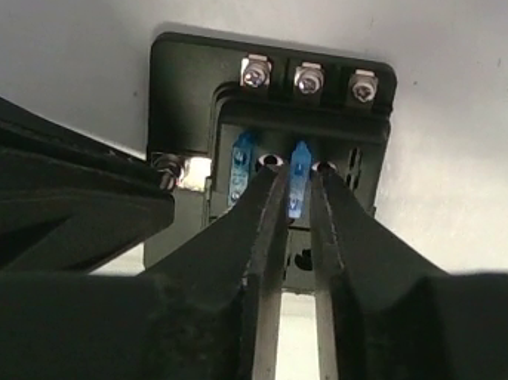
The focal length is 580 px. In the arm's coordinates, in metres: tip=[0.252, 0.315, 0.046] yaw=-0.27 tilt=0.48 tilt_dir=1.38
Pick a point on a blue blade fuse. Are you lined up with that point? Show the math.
Blue blade fuse: at (299, 155)
Where the gripper would land: (289, 162)
Error right in the picture ≈ 0.003 m
Error up in the picture ≈ 0.002 m
Picture right, in the arm's axes = (cos(yaw), sin(yaw)) = (cos(-0.27), sin(-0.27)) = (0.964, -0.267)
Picture up, in the arm's axes = (-sin(yaw), cos(yaw)) = (0.267, 0.964)
Move = error right * picture right + error up * picture up = 0.003 * (0.964, -0.267) + 0.002 * (0.267, 0.964) = (0.003, 0.001) m
Goal = tip + move = (0.252, 0.315) + (0.003, 0.001) = (0.255, 0.316) m
Length of the move = sqrt(0.003^2 + 0.001^2) = 0.003 m
Lined up (within 0.02 m)? 0.003 < 0.02, so yes
